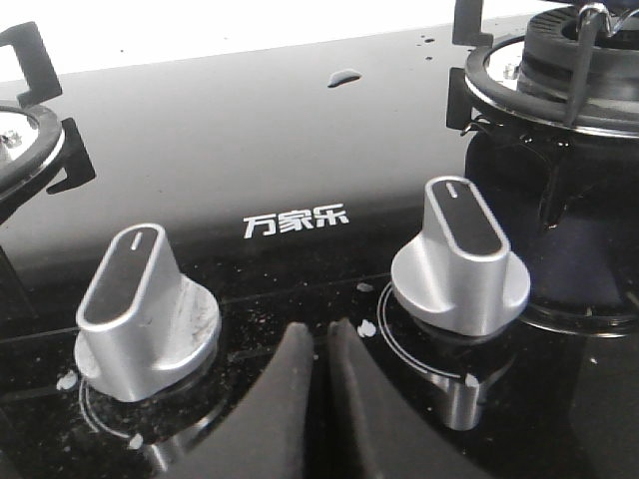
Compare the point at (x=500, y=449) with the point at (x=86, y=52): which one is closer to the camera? the point at (x=500, y=449)
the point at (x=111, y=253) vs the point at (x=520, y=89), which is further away the point at (x=520, y=89)
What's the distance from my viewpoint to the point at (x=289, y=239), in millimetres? approximately 211 millimetres
